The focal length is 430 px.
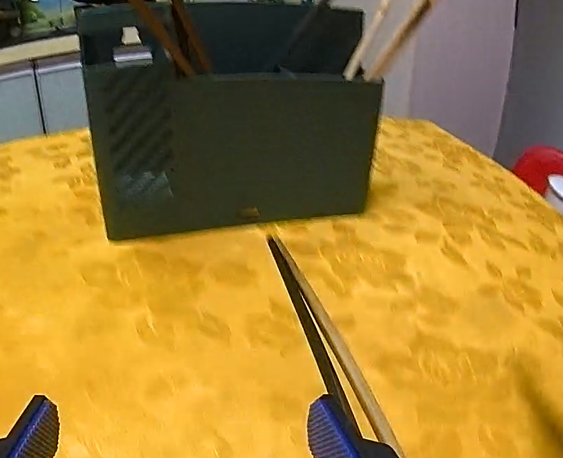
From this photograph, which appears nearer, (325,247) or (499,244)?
(325,247)

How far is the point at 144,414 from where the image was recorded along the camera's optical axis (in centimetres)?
17.2

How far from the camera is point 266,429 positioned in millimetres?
174

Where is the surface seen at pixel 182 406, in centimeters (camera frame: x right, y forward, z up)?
(-4.3, 17.9, -8.1)

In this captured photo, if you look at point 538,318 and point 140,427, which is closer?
point 140,427

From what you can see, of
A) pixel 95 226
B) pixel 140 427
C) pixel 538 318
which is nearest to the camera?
pixel 140 427

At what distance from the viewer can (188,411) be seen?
0.581 feet

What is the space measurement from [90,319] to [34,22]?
4.610 feet

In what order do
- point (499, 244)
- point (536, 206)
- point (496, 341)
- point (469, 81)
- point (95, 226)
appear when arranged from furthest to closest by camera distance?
1. point (469, 81)
2. point (536, 206)
3. point (499, 244)
4. point (95, 226)
5. point (496, 341)

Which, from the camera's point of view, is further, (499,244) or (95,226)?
(499,244)

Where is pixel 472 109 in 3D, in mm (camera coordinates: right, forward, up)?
(465, 924, 291)

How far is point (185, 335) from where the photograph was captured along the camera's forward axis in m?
0.22

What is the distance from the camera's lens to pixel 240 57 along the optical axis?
295 mm

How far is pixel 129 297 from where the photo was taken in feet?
0.79

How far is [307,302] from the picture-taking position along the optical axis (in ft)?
0.83

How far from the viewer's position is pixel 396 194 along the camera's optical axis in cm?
40.1

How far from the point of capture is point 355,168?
33.0cm

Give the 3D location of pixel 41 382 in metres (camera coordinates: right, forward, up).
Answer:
(-0.117, 0.177, -0.075)

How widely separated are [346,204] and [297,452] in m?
0.22

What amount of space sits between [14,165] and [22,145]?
0.08m

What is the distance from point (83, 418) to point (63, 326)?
0.07m

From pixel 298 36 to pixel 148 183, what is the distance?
152mm

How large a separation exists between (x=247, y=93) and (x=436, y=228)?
0.20m
